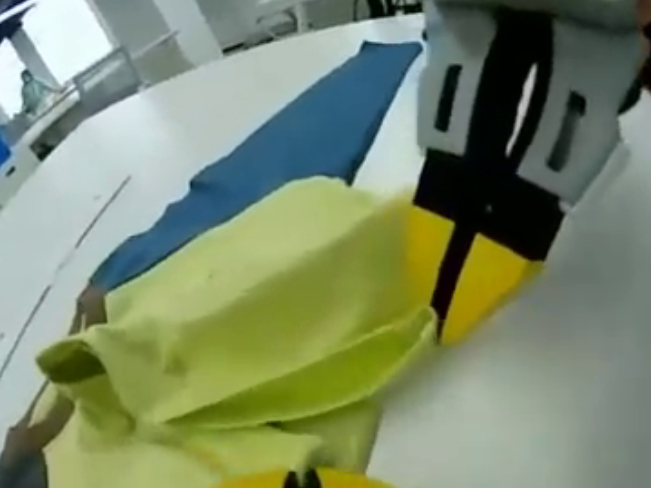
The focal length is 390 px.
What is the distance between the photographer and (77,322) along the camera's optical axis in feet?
0.794

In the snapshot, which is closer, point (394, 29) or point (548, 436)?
point (548, 436)

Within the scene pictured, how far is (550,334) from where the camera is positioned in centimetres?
14.2

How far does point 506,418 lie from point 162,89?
84.6 cm

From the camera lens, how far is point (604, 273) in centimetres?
15.3

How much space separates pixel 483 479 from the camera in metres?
0.109

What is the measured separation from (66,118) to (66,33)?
329.2 cm

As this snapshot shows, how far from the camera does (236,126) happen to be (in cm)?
40.1

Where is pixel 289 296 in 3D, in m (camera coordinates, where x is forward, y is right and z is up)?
(0.155, -0.015, -0.021)

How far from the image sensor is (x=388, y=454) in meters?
0.126

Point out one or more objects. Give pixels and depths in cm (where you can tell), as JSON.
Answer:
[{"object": "round white table", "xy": [608, 483]}, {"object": "yellow-green garment", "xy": [245, 329], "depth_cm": 15.9}, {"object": "blue template", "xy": [291, 156], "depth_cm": 30.7}]

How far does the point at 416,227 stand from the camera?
14.2cm

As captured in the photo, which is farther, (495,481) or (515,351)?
(515,351)

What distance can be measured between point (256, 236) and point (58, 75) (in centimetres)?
654.7

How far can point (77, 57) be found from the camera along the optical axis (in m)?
4.366

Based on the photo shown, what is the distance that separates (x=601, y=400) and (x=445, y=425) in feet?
0.222

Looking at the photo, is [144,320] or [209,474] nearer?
[209,474]

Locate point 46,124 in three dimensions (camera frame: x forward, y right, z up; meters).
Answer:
(2.114, -1.942, 0.963)
